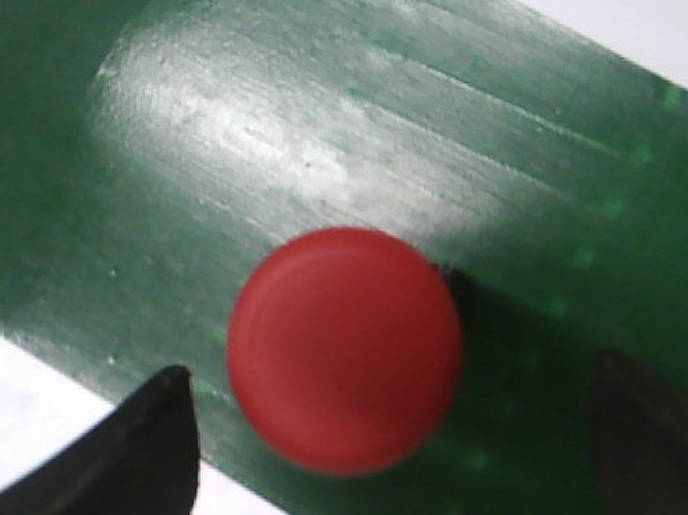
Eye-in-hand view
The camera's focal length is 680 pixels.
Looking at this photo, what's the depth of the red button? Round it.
~4 in

